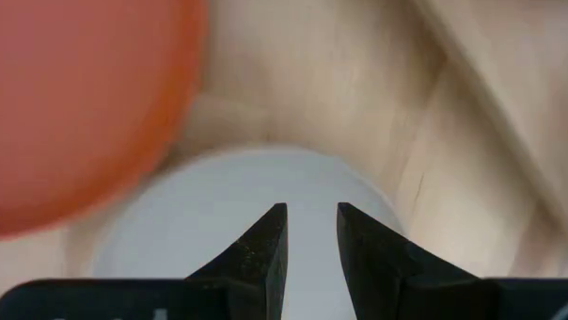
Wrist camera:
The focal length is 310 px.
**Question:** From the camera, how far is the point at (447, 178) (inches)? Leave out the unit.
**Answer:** 8

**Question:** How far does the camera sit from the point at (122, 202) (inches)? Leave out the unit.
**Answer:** 6

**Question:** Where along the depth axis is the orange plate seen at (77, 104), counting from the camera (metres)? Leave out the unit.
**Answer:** 0.14

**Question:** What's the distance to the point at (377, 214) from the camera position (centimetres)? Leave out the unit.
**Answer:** 19

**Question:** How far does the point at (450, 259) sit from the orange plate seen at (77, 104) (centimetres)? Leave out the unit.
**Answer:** 25

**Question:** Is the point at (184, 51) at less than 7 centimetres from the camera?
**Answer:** no

